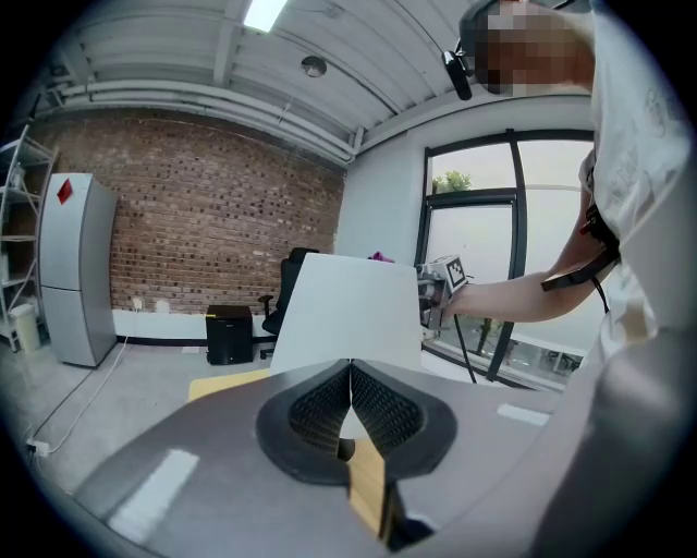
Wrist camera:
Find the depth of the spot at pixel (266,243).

From the look of it, the spot at pixel (266,243) is 1.73 m from the camera.

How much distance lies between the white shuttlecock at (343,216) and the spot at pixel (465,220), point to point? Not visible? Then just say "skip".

skip

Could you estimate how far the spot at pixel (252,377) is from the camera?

Measured from the camera, the spot at pixel (252,377) is 0.40 m away.

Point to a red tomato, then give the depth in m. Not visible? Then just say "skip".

skip

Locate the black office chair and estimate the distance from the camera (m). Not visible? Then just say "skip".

(286,291), 1.65 m

